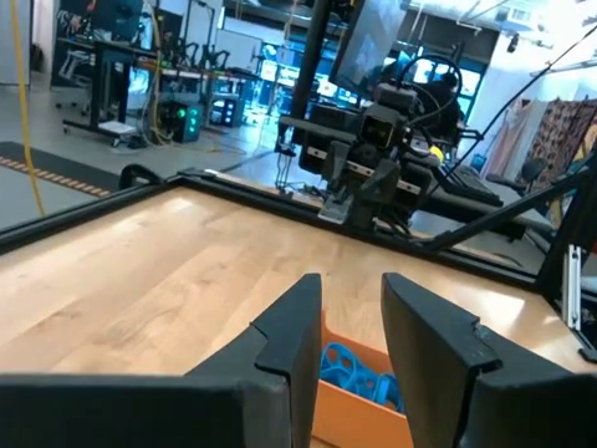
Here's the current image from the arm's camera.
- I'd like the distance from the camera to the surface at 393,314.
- The depth is 0.3ft.
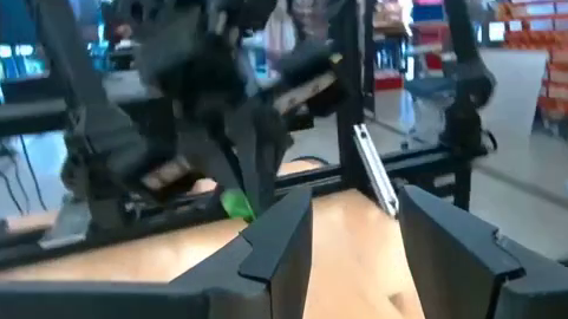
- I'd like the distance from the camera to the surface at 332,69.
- The depth is 0.9ft.
